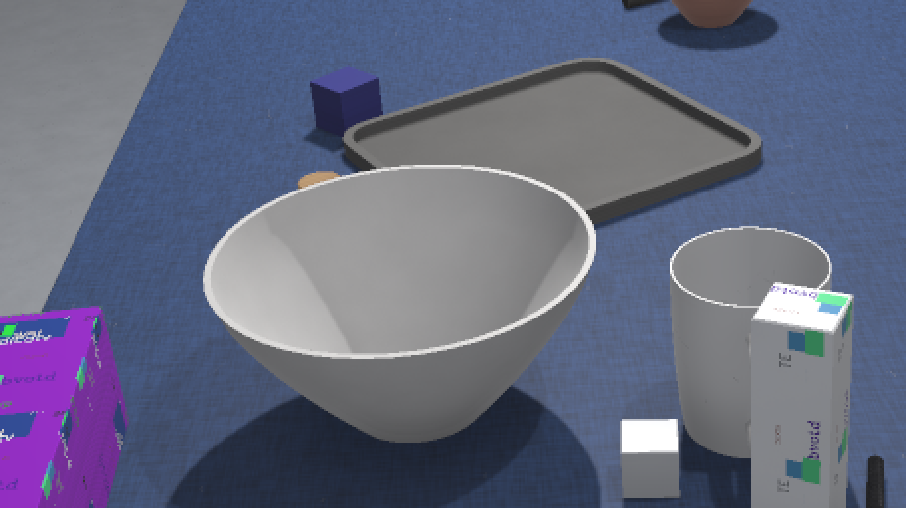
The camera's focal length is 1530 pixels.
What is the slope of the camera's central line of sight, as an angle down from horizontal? about 29 deg
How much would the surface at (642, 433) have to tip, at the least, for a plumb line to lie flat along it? about 90 deg
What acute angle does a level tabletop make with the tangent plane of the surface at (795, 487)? about 90 deg
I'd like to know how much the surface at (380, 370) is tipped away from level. about 69 deg
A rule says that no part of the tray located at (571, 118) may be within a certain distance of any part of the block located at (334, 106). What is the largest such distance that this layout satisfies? about 7 mm
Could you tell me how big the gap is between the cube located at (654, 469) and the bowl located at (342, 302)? about 51 mm
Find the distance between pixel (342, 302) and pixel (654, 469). about 209 mm
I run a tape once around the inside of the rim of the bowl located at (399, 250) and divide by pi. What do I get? about 188 mm
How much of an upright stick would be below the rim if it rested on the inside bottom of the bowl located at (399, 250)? about 89 mm
